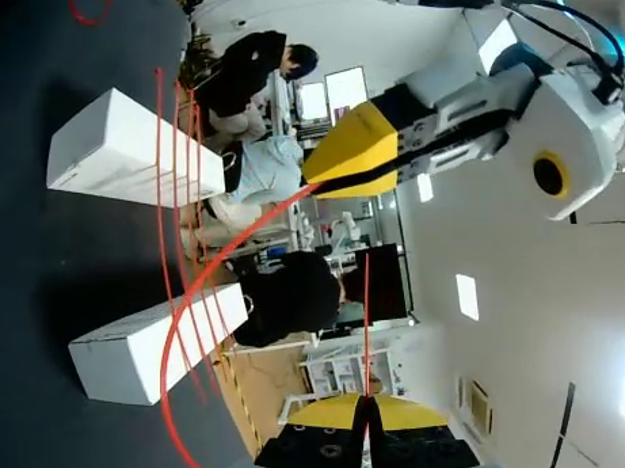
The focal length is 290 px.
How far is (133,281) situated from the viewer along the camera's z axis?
0.34 metres

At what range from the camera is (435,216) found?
429.8cm

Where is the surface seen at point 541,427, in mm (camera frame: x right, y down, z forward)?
(2083, 1794, 1550)

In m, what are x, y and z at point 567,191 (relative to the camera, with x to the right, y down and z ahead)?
(0.133, -0.029, 0.107)

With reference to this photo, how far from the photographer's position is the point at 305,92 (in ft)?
8.02

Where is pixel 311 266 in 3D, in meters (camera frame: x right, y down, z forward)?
(-0.008, 0.167, 1.479)

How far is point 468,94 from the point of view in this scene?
10.6 cm

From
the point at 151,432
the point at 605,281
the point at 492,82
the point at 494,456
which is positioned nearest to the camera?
the point at 492,82

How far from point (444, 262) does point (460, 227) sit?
919 millimetres

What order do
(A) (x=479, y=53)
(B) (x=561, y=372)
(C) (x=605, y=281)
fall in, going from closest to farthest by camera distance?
(C) (x=605, y=281) < (B) (x=561, y=372) < (A) (x=479, y=53)

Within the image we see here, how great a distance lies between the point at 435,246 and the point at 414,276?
1.33 m

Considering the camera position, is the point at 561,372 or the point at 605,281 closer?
the point at 605,281

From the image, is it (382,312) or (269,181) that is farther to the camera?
(382,312)

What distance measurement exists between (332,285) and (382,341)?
368.5 centimetres

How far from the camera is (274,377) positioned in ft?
9.85

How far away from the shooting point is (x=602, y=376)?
956mm

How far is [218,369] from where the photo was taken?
1878 millimetres

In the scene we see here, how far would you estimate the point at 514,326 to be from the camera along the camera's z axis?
7.319 feet

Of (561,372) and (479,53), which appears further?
(479,53)

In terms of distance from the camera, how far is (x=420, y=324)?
4722 millimetres

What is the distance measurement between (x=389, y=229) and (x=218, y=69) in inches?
204.78

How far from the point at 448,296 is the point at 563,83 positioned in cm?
465.1

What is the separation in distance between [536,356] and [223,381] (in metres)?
2.71
